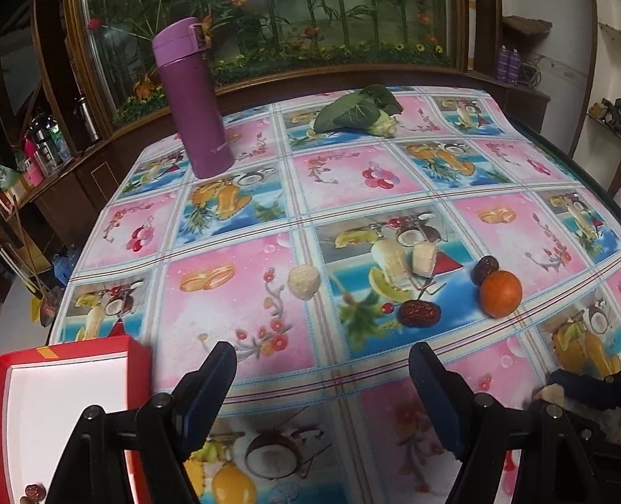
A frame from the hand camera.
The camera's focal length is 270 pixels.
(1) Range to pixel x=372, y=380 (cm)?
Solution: 14.6 centimeters
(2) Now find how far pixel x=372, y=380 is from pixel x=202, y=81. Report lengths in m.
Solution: 0.351 meters
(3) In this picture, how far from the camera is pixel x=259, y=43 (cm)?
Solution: 92.3 centimeters
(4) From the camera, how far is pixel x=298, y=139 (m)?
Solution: 0.389 meters
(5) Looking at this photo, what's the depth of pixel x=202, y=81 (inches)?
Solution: 10.3 inches
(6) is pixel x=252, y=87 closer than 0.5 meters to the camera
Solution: nope
